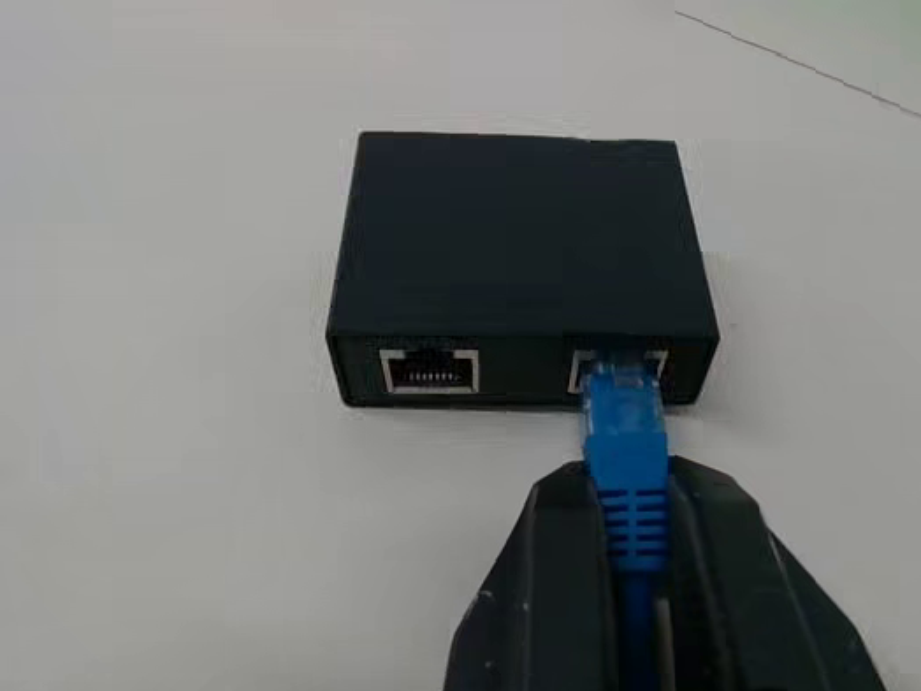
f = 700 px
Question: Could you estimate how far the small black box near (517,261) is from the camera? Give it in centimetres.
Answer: It's 11.0 centimetres away.

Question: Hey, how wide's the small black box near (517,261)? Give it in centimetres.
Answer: About 5.8 centimetres, judging by the image.

